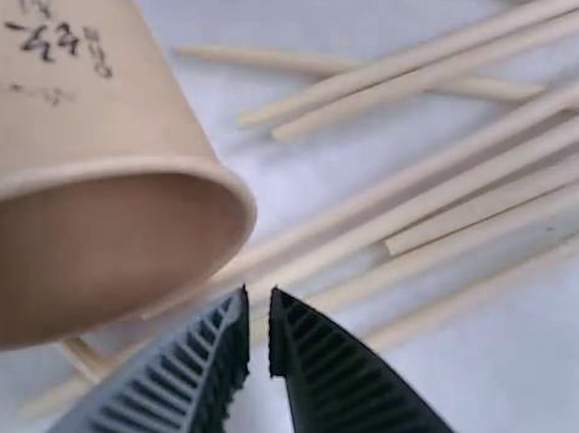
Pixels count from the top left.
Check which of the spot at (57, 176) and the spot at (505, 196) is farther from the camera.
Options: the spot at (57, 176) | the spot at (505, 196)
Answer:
the spot at (505, 196)
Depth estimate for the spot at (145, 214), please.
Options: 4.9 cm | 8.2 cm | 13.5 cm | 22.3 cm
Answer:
13.5 cm
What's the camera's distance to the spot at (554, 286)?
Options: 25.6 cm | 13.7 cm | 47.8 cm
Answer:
13.7 cm
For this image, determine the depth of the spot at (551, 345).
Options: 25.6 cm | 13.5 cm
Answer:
13.5 cm
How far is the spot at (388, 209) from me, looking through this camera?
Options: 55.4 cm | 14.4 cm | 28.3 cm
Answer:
14.4 cm
